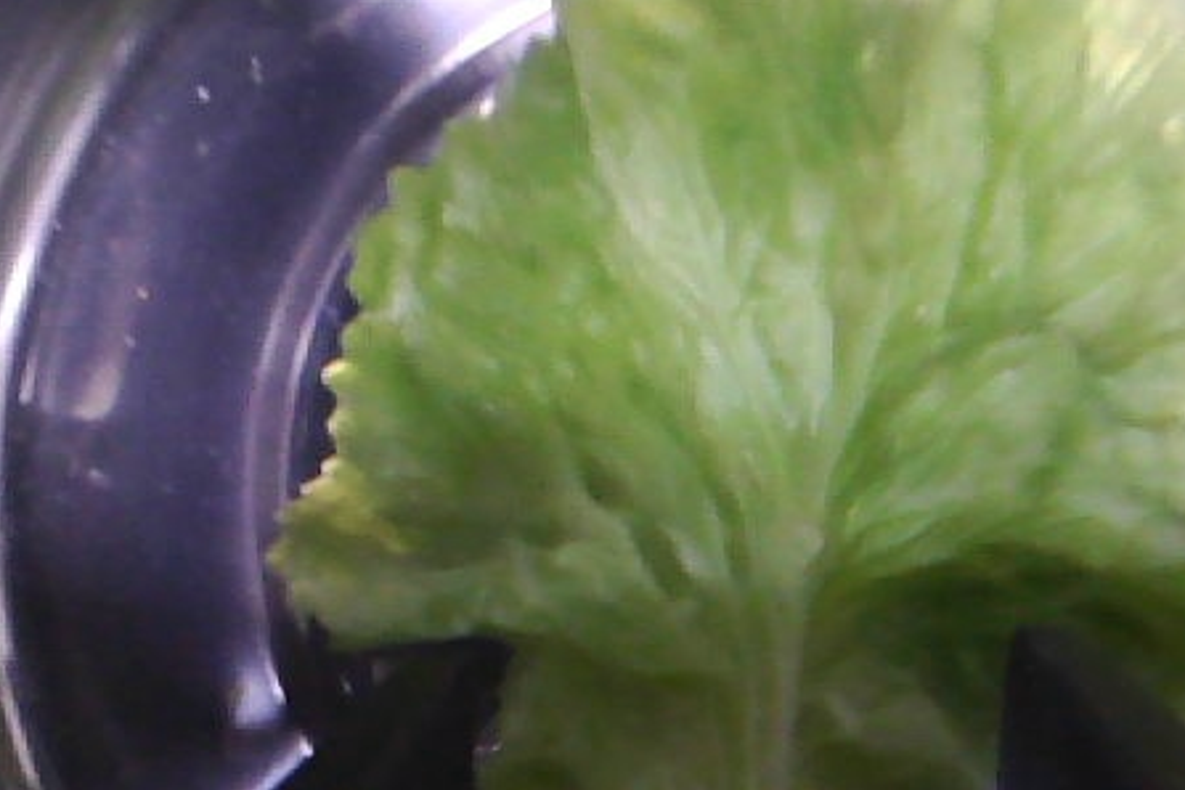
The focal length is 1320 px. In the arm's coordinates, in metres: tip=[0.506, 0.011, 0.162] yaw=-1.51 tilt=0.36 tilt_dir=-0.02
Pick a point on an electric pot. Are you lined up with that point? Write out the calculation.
Electric pot: at (192, 27)
Where the gripper would land: (731, 720)
Offset right in the image ≈ -0.062 m
Offset up in the image ≈ 0.072 m
Image right, in the arm's axes = (cos(yaw), sin(yaw)) = (cos(-1.51), sin(-1.51)) = (0.061, -0.998)
Image up, in the arm's axes = (-sin(yaw), cos(yaw)) = (0.998, 0.061)
Move = offset right · image right + offset up · image up = -0.062 · (0.061, -0.998) + 0.072 · (0.998, 0.061) = (0.068, 0.066) m
Goal = tip + move = (0.506, 0.011) + (0.068, 0.066) = (0.574, 0.077) m
Length of the move = √(0.068² + 0.066²) = 0.095 m
Lined up (within 0.02 m)? 0.095 ≥ 0.02, so no
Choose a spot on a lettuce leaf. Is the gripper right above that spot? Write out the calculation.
Lettuce leaf: at (886, 295)
Where the gripper would land: (731, 720)
Offset right in the image ≈ 0.013 m
Offset up in the image ≈ 0.039 m
Image right, in the arm's axes = (cos(yaw), sin(yaw)) = (cos(-1.51), sin(-1.51)) = (0.061, -0.998)
Image up, in the arm's axes = (-sin(yaw), cos(yaw)) = (0.998, 0.061)
Move = offset right · image right + offset up · image up = 0.013 · (0.061, -0.998) + 0.039 · (0.998, 0.061) = (0.040, -0.011) m
Goal = tip + move = (0.506, 0.011) + (0.040, -0.011) = (0.546, 0.000) m
Length of the move = √(0.040² + (-0.011)²) = 0.041 m
Lined up (within 0.02 m)? 0.041 ≥ 0.02, so no
